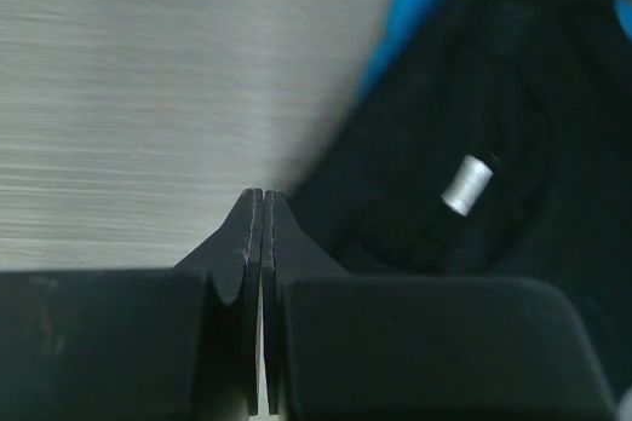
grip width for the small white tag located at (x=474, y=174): 17 millimetres
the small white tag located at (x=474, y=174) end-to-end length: 33 millimetres
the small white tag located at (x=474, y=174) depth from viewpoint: 282 millimetres
